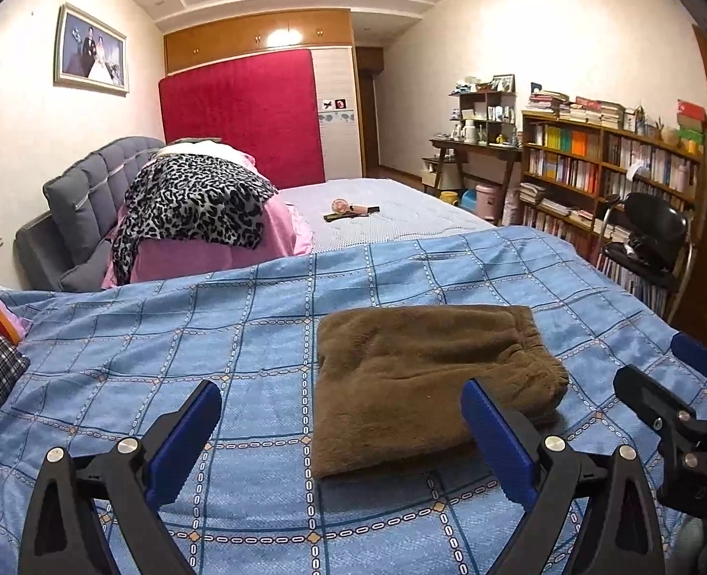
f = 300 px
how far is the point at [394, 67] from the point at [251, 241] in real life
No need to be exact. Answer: About 197 inches.
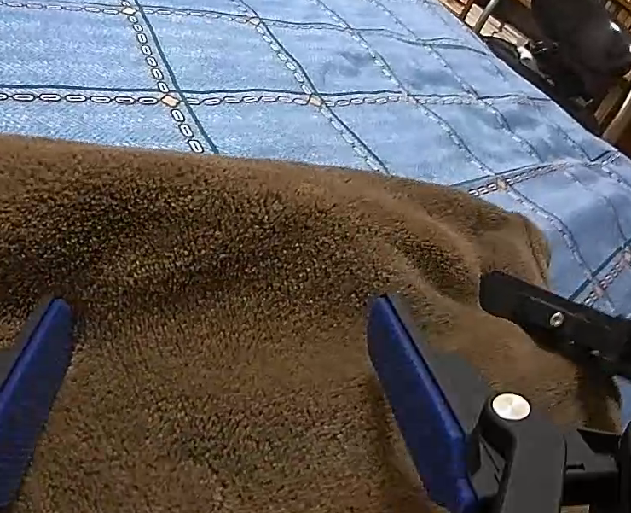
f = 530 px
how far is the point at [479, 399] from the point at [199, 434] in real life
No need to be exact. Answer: About 3 inches.
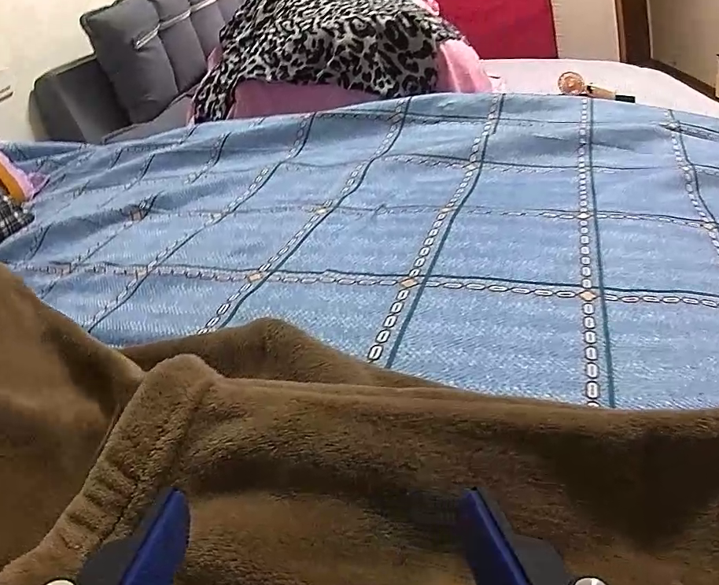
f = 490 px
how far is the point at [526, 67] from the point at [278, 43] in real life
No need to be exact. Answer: About 60 inches.
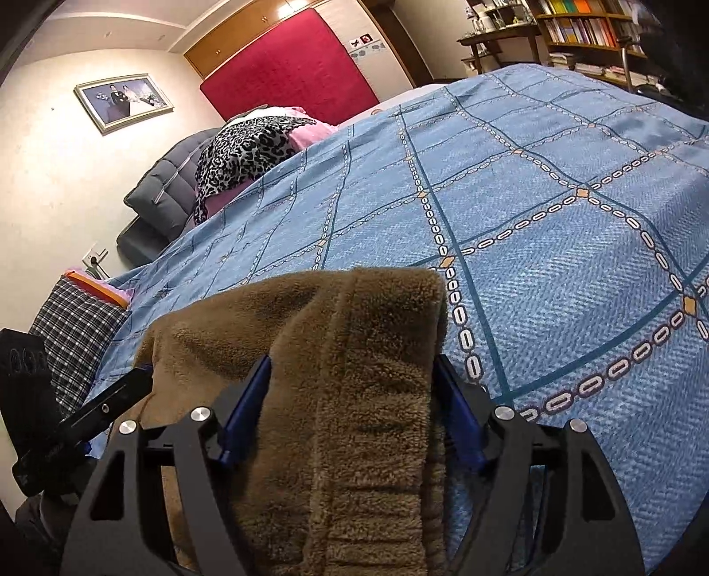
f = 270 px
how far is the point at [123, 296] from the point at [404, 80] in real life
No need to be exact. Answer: About 154 inches.
